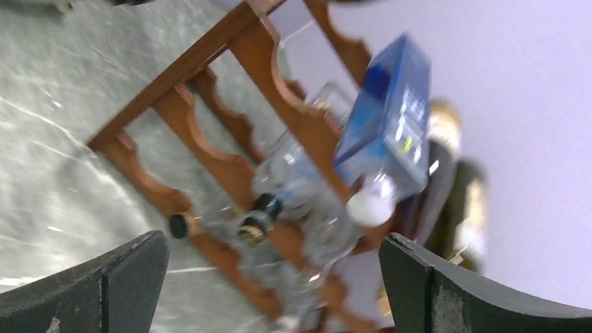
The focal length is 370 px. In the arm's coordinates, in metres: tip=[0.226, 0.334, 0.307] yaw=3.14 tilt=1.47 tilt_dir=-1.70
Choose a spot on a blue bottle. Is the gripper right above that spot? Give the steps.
Blue bottle: pixel (382, 152)
Spot straight below the gripper: (17, 330)
Offset right in the image ≈ 0.116 m
Offset up in the image ≈ 0.111 m
Image right, in the arm's axes = (cos(yaw), sin(yaw)) = (cos(3.14), sin(3.14)) = (-1.000, 0.002)
Image up, in the arm's axes = (-sin(yaw), cos(yaw)) = (-0.002, -1.000)
Move = offset right * image right + offset up * image up = 0.116 * (-1.000, 0.002) + 0.111 * (-0.002, -1.000) = (-0.116, -0.111) m
New position = tip + move = (0.226, 0.334) + (-0.116, -0.111) = (0.110, 0.223) m
Length of the move = sqrt((-0.116)^2 + (-0.111)^2) = 0.161 m
Lined up (within 0.02 m)? 0.161 >= 0.02, so no
